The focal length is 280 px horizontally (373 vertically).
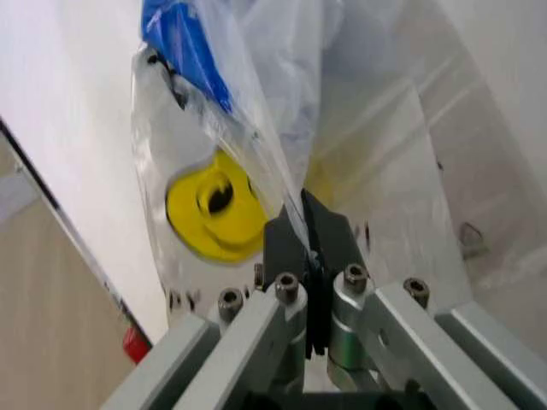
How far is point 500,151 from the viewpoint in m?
0.201

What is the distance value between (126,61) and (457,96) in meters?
0.380

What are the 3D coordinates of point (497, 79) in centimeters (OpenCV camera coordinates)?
(15.6, -6.6, 18.9)

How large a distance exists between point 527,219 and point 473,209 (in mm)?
34

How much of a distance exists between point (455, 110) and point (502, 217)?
0.074m

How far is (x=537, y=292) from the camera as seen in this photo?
0.715 ft

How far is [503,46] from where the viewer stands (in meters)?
0.181

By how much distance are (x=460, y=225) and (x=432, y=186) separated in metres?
0.034

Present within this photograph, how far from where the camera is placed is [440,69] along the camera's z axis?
0.203 m

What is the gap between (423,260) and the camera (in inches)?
8.77

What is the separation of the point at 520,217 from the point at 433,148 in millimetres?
73

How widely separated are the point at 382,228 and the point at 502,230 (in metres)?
0.092

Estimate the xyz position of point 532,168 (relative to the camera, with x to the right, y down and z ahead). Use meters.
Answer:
(0.186, -0.021, 0.195)

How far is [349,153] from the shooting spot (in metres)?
0.232

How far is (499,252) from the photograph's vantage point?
22.2 cm

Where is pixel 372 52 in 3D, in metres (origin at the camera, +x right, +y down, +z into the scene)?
(0.081, -0.092, 0.219)

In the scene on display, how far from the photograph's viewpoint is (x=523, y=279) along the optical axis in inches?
8.66

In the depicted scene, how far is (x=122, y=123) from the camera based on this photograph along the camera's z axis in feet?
1.401
